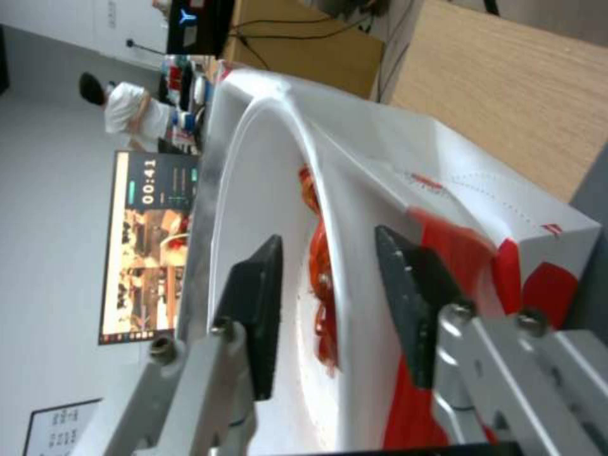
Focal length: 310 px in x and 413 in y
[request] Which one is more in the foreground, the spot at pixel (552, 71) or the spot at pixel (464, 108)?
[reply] That's the spot at pixel (552, 71).
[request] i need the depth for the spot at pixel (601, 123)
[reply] Close to 27.8 centimetres.
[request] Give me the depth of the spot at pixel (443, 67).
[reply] That's 42.4 centimetres.
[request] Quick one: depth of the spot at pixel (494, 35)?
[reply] About 36.4 centimetres.
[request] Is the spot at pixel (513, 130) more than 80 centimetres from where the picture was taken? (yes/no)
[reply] No
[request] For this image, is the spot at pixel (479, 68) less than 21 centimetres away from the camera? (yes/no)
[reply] No
